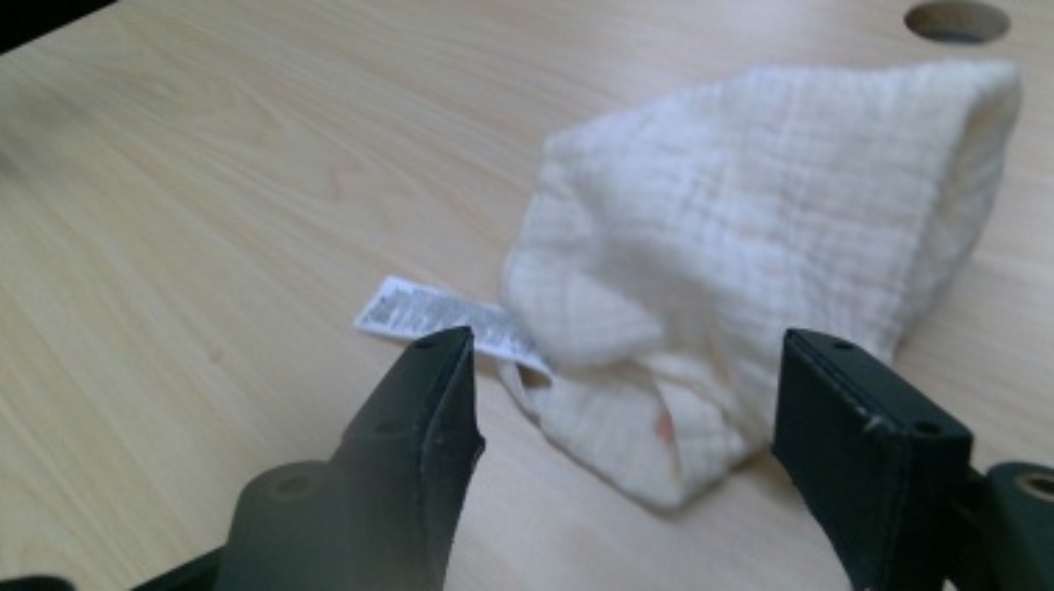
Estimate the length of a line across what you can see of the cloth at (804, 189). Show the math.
Physical size ~ 17.4 cm
Endpoints: (512, 398), (984, 62)
Apparent size = sqrt((984 - 512)**2 + (398 - 62)**2) = 579 px
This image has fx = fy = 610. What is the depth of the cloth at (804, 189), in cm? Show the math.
Distance = focal length * physical size / apparent size = 610 * 17.4 / 579 = 18.3 cm
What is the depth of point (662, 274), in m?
0.181
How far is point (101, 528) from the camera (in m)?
0.199
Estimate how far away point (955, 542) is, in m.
0.071
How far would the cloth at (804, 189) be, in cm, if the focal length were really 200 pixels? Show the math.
Distance = focal length * physical size / apparent size = 200 * 17.4 / 579 = 6.0 cm
